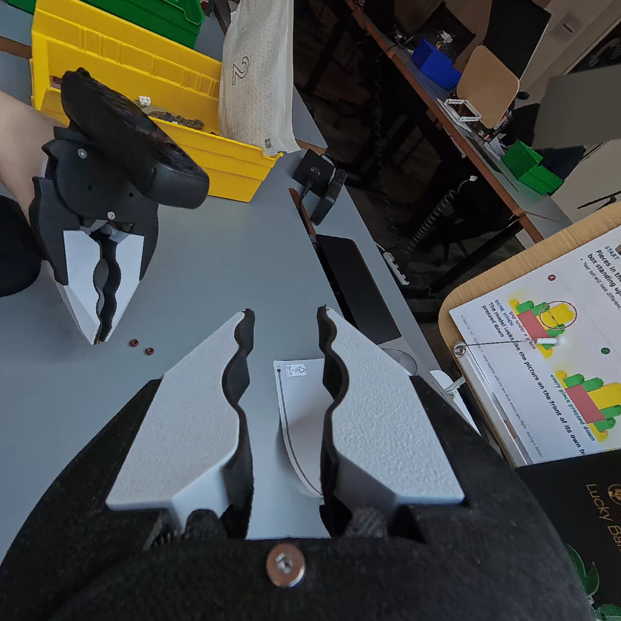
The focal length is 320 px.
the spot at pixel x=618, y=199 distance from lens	356.0 centimeters
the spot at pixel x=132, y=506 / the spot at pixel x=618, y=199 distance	480.5 centimeters
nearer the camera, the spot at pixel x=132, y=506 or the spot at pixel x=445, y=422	the spot at pixel x=132, y=506
